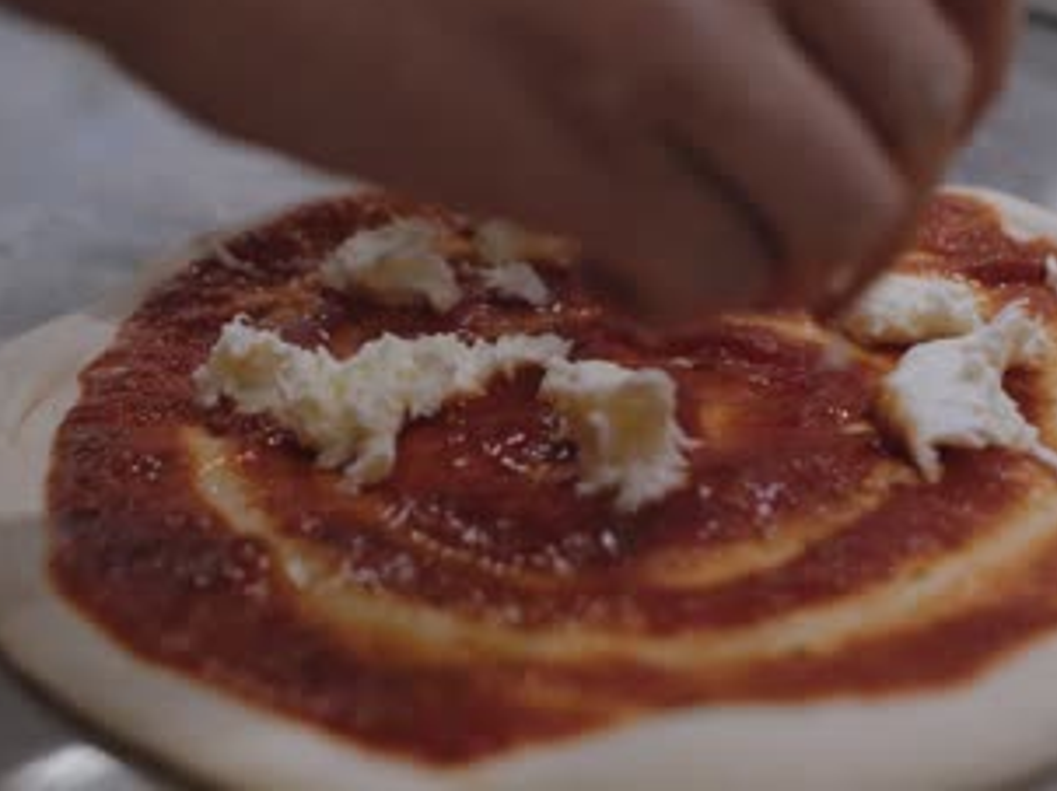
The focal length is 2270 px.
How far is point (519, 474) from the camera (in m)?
0.416
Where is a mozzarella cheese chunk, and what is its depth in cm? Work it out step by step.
Location: (358, 386)
Endpoints: (197, 393), (568, 351)
Size in pixels = sqrt((568 - 197)**2 + (393 - 351)**2) = 373 px
Real size ~ 7.0 cm
Depth = focal length * real size / size in pixels = 2270 * 7.0 / 373 = 42.6 cm
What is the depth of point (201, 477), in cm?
41.7
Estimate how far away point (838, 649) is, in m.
0.370
